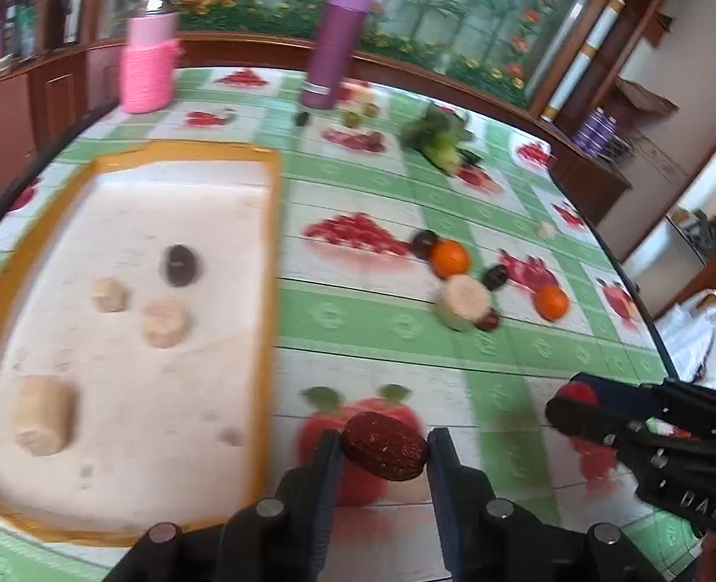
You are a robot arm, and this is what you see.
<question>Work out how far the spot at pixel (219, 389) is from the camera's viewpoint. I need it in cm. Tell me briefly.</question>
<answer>Around 18.3 centimeters.</answer>
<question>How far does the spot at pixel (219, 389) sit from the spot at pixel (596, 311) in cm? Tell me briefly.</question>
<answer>Best guess: 40.3 centimeters.</answer>
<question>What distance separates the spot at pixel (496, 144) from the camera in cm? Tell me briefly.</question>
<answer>63.2 centimeters or so.</answer>
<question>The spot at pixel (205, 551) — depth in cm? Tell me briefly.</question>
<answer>About 6.1 centimeters from the camera.</answer>
